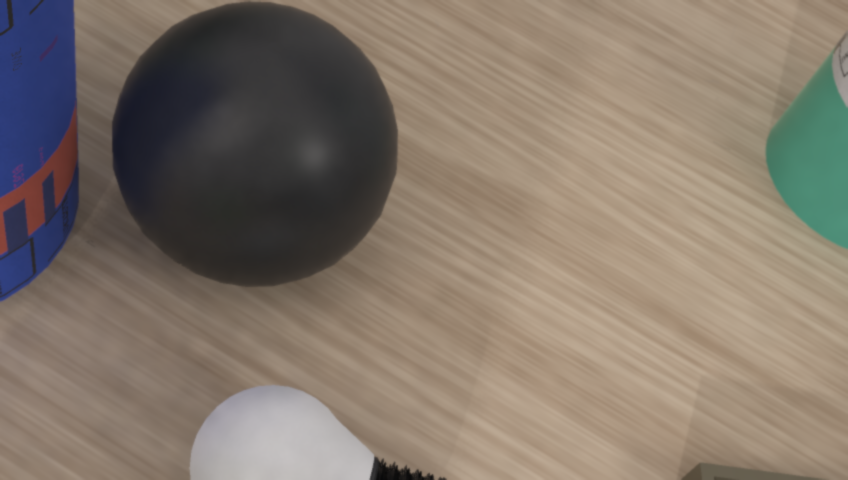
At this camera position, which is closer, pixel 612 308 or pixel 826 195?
pixel 612 308

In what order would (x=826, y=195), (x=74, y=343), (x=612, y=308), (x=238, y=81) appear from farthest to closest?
(x=826, y=195) > (x=612, y=308) > (x=74, y=343) > (x=238, y=81)

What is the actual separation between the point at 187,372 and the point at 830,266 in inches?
7.57

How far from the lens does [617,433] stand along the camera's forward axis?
10.86 inches

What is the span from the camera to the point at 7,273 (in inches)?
9.55

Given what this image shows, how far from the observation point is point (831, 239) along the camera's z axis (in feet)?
1.086

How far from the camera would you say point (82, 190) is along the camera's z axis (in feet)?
0.913

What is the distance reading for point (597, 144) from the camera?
0.331m

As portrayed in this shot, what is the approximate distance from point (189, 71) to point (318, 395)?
84 millimetres

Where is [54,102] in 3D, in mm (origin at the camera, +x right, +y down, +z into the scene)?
(-74, -28, 218)

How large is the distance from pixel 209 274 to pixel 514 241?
0.093 m

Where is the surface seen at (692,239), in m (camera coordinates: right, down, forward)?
(0.079, 0.000, 0.319)

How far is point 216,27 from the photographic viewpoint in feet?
0.769

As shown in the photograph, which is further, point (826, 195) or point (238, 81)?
point (826, 195)

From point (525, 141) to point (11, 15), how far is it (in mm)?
172

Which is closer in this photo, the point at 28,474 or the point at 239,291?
the point at 28,474

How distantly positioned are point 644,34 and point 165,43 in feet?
0.605

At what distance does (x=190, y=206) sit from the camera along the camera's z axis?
22.9 cm

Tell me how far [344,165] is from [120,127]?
0.165ft

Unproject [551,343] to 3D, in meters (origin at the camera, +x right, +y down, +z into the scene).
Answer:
(0.034, 0.027, 0.286)

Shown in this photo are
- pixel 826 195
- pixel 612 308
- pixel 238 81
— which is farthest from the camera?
pixel 826 195

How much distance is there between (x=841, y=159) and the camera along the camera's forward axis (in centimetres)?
31.3

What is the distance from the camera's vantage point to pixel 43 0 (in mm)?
194
